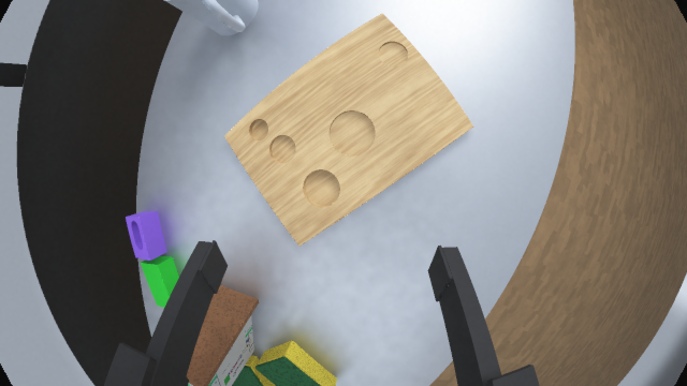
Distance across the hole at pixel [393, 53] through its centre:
2.8 centimeters
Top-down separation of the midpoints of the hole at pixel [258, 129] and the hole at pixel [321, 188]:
8.8 centimeters
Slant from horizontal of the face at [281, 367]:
0°
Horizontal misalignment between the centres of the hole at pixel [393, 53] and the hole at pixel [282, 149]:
14.2 centimeters
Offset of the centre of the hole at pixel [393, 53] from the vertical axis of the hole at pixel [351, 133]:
8.8 centimeters
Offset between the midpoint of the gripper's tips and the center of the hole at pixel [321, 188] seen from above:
3.3 centimeters
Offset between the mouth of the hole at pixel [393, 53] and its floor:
0.3 centimeters
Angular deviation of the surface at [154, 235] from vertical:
0°
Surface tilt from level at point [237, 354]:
90°
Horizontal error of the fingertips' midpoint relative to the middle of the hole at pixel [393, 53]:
15.1 centimeters
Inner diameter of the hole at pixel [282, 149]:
2.8 centimeters
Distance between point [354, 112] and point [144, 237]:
32.0 centimeters
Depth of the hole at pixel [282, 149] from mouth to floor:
0.5 centimeters
